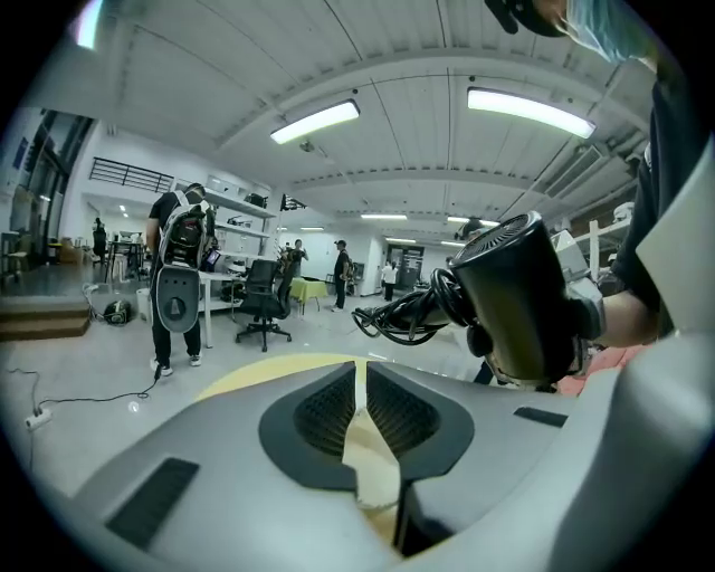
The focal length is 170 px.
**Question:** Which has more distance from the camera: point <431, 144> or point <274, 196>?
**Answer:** Point <274, 196>

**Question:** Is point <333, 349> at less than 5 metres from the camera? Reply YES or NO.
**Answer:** YES

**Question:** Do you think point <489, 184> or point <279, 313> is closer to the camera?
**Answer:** Point <279, 313>

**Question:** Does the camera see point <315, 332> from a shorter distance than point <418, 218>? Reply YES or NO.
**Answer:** YES

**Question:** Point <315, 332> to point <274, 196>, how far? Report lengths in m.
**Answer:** Approx. 3.2 metres

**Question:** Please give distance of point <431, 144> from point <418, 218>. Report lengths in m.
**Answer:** Approx. 2.8 metres

